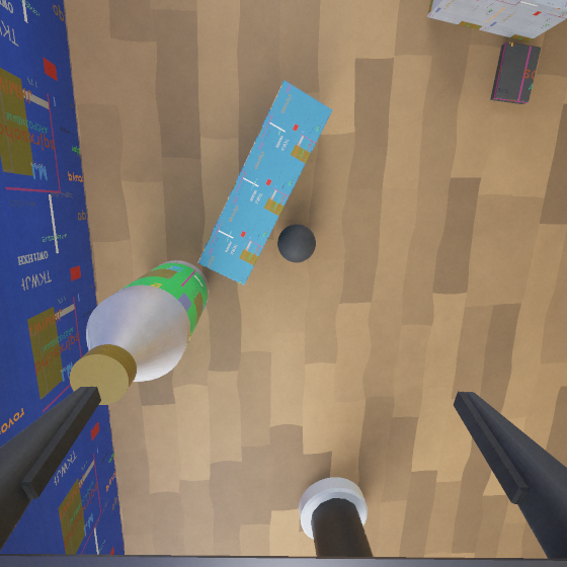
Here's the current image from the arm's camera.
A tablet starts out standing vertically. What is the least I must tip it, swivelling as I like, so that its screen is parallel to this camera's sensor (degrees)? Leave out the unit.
76

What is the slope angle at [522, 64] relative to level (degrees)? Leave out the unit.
0

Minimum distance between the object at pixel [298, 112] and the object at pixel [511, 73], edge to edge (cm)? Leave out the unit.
18

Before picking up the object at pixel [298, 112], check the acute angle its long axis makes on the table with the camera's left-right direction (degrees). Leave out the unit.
62

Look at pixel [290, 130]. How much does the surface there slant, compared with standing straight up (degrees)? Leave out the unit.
90

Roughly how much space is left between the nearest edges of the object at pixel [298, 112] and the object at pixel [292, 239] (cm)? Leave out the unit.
1

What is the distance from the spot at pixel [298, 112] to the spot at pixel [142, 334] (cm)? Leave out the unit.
22

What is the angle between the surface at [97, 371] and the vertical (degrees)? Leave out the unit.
90

